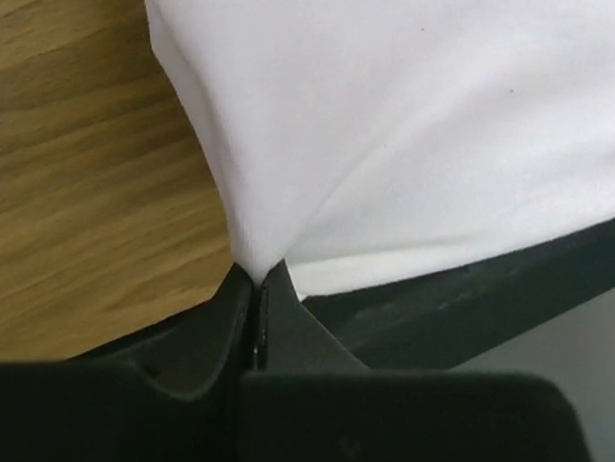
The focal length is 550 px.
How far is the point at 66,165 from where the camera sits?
6.66 inches

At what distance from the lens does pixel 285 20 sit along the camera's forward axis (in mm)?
152

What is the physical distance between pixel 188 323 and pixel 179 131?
0.323 ft

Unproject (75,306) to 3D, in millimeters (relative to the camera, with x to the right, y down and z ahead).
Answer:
(-87, 28, 204)

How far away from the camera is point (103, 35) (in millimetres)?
150

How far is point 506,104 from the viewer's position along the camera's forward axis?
184 mm

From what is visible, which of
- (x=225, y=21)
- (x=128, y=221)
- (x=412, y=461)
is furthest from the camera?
(x=128, y=221)

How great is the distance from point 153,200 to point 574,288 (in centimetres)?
26.9

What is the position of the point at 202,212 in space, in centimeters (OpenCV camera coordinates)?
(-3.9, -0.7, 20.2)

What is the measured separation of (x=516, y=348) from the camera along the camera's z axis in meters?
0.359

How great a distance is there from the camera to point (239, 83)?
14.9 centimetres

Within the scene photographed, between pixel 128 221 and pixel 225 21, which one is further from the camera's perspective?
pixel 128 221

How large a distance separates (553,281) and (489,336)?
1.94 inches

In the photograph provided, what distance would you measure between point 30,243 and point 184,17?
9.5 centimetres

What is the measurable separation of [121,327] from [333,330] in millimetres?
103

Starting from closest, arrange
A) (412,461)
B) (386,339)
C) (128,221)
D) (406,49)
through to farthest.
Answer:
(412,461)
(406,49)
(128,221)
(386,339)

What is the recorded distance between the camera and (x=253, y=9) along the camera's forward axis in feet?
0.483

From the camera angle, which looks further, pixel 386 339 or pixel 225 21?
pixel 386 339

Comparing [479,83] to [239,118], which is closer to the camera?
[239,118]

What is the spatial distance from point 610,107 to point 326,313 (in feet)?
0.479

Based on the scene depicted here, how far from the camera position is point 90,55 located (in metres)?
0.152

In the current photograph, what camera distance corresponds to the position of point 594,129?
7.87 inches

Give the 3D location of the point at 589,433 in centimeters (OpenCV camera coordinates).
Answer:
(25.2, 18.0, 51.2)
